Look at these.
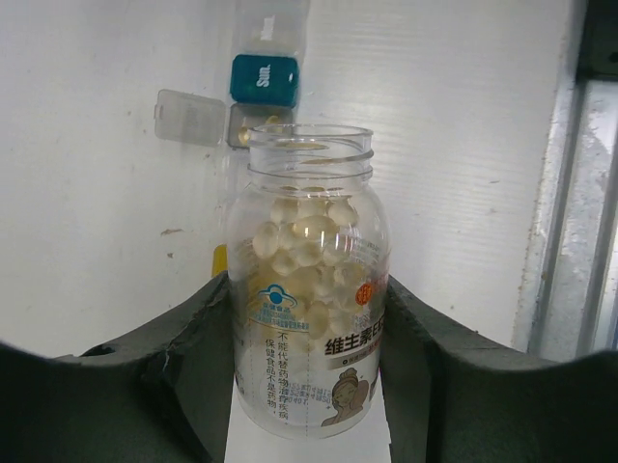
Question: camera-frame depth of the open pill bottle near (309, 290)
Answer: About 10 cm from the camera.

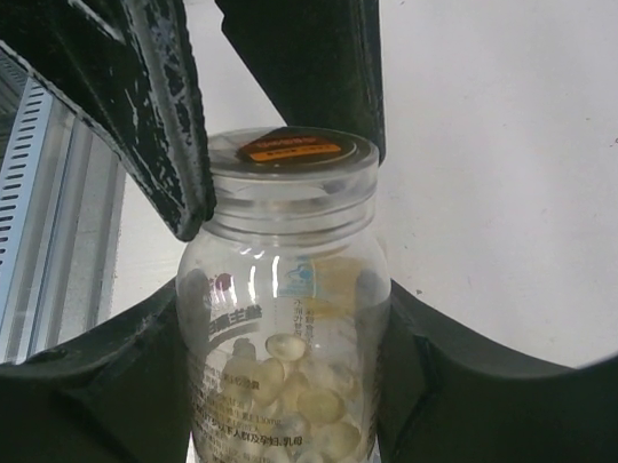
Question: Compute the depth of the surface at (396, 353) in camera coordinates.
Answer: Approximately 10 cm.

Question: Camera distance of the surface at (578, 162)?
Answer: Depth: 36 cm.

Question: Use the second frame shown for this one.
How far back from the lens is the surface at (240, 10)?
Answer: Estimated at 12 cm.

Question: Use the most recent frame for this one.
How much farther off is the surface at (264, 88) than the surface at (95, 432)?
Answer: It's 6 cm deeper.

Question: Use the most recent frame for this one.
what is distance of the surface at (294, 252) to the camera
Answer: The depth is 8 cm.

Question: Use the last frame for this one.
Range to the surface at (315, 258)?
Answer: Looks like 9 cm.

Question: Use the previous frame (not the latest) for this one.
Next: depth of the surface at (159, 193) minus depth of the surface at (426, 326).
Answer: Around 17 cm deeper.

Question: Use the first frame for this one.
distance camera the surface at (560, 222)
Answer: Estimated at 24 cm.

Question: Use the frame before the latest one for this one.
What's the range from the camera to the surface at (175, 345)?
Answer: Roughly 8 cm from the viewpoint.

